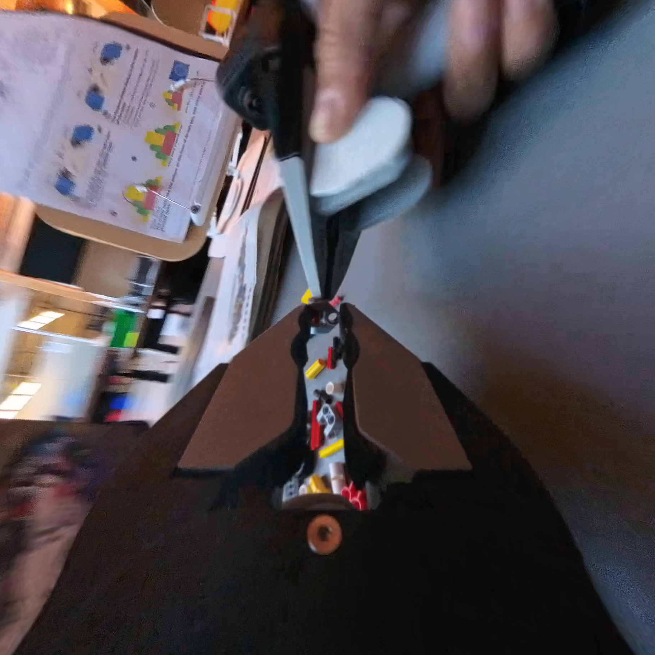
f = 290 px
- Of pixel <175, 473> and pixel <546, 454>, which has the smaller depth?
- Pixel <175, 473>
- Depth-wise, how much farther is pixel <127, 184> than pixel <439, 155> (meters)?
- 0.270 m
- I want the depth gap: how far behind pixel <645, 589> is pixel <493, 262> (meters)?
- 0.054 m
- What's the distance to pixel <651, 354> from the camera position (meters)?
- 0.082 m
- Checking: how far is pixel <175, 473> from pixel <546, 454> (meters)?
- 0.111 m
